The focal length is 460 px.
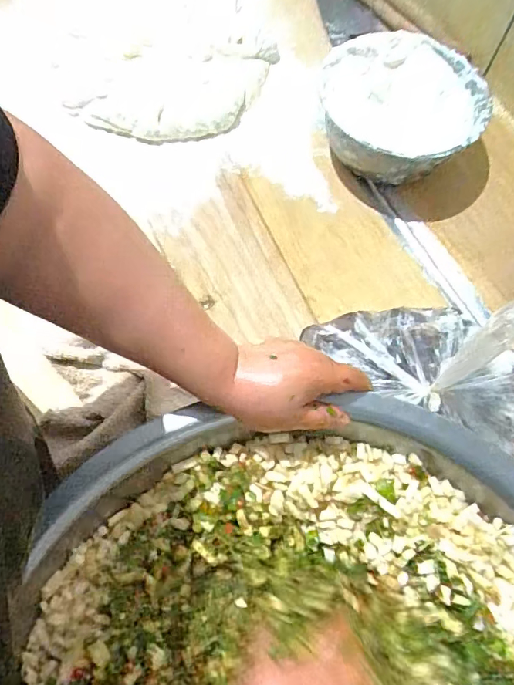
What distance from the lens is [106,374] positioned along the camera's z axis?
0.522 m

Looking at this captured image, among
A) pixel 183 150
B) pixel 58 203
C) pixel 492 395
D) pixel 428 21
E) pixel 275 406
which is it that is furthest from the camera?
pixel 428 21

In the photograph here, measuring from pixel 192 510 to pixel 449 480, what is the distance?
222mm

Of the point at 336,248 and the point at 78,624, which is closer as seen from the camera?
the point at 78,624

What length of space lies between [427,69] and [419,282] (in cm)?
27.9

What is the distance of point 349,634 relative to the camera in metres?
0.373

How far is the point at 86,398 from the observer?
51.8cm

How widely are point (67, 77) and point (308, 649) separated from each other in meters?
0.803

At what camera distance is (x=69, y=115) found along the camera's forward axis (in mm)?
676

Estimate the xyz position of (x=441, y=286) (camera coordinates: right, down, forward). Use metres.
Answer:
(0.241, -0.073, 0.593)

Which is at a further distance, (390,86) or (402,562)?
(390,86)

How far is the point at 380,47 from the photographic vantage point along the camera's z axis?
59.5 centimetres

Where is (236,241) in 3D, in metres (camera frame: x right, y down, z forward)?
(-0.026, -0.131, 0.587)

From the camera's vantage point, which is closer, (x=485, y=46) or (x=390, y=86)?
(x=390, y=86)

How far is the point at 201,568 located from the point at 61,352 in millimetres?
281

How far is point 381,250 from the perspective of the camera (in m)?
0.592

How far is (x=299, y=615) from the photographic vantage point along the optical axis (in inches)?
14.42

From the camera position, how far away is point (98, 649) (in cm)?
33.7

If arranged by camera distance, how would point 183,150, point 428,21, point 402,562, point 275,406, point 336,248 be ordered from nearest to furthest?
point 275,406
point 402,562
point 336,248
point 183,150
point 428,21

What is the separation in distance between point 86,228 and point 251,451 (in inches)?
8.89

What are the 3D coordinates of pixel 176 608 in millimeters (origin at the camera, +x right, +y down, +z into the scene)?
(-66, 218, 374)

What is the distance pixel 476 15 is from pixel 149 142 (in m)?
0.512

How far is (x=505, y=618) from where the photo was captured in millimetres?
356
